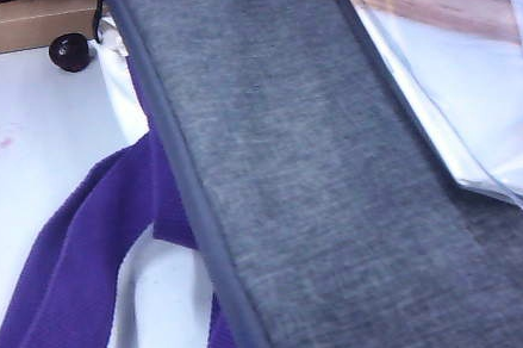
From this photo, how wide is the small black ball at [69, 51] (cm)?

Probably around 3.0 cm.

